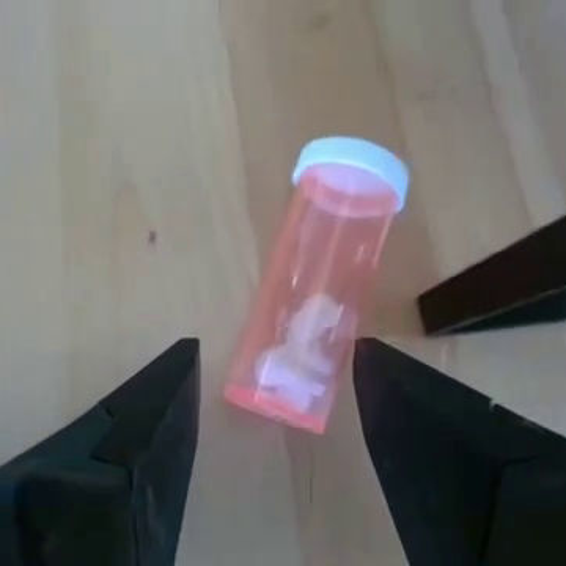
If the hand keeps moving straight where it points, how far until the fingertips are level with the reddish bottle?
7 mm
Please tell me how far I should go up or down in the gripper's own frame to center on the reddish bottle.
14 mm up
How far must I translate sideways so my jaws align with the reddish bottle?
6 mm right
